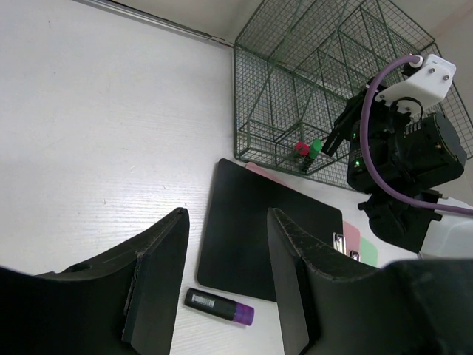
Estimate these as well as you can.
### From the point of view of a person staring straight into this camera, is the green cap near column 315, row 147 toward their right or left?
Left.

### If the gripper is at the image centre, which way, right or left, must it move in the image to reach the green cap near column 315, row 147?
Right.

